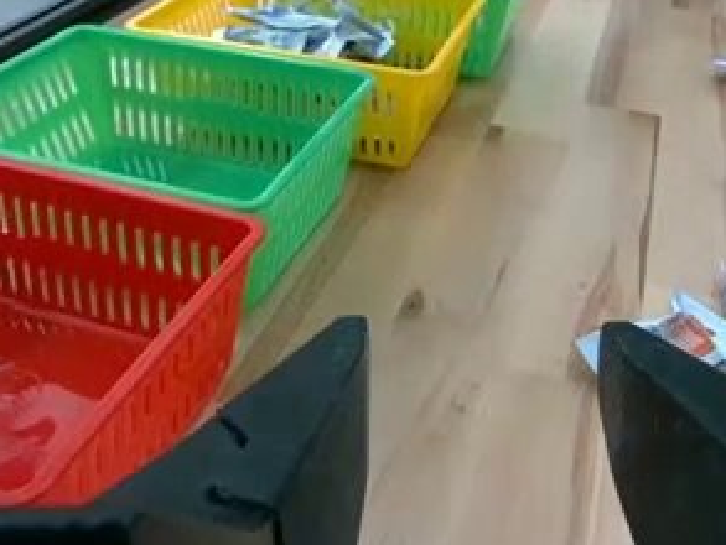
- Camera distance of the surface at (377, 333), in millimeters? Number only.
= 314
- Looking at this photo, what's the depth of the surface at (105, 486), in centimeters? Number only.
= 22.5
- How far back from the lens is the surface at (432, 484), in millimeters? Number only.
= 260
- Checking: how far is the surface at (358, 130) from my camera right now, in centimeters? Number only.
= 39.5
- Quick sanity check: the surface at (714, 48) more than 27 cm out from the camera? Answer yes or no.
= Yes.
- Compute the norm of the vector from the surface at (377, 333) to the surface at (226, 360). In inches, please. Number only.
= 2.4
